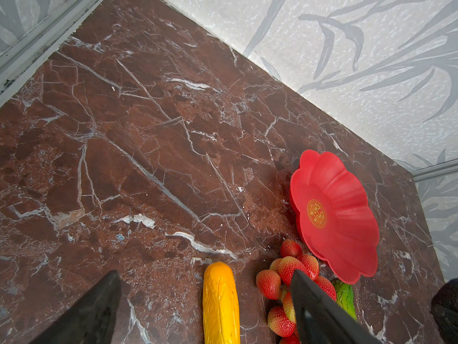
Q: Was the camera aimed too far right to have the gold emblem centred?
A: no
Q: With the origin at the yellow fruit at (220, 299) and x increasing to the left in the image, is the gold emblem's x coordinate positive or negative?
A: negative
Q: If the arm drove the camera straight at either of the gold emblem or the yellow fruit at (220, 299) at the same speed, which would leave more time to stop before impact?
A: the gold emblem
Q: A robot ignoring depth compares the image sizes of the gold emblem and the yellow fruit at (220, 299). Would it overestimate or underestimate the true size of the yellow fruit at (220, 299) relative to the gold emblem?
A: overestimate
